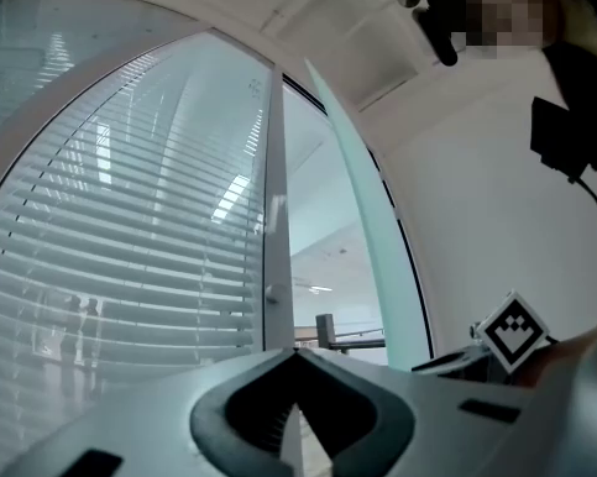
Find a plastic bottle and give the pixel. I can't see the plastic bottle here.
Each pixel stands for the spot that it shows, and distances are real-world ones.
I want to know how far the point at x=129, y=234 is from the point at x=314, y=231. 214.7 cm
Any post in view? Answer yes or no. Yes
